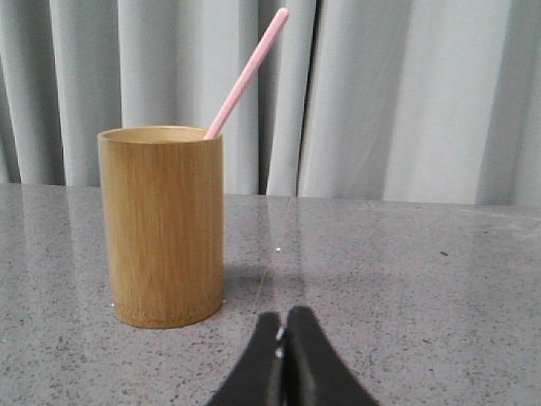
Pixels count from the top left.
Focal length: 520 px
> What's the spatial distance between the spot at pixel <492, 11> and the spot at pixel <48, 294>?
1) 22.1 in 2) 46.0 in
1) 22.1 in
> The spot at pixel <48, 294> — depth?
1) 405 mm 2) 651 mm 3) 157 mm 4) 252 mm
1) 405 mm
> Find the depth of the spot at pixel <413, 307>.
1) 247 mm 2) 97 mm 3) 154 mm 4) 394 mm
4) 394 mm
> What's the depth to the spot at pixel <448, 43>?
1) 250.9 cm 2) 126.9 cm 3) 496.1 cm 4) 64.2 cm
4) 64.2 cm
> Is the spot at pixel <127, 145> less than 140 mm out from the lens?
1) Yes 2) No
2) No
